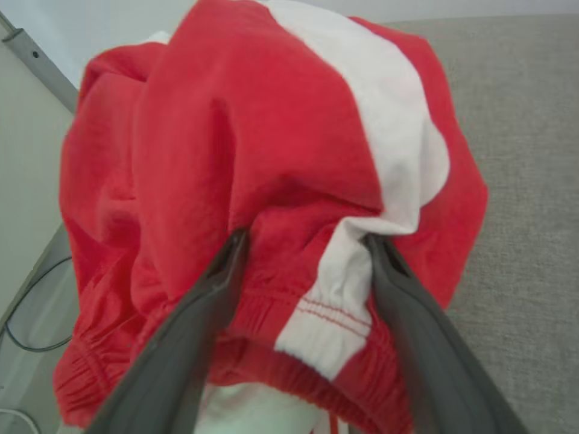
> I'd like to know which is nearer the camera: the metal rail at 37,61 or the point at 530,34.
The point at 530,34.
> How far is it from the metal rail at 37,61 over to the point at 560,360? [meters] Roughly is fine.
0.91 m.
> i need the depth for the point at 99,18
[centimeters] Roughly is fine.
54 cm.
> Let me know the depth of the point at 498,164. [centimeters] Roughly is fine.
14 cm.
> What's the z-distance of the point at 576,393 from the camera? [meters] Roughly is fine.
0.08 m.
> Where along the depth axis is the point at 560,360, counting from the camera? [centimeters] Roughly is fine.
9 cm.
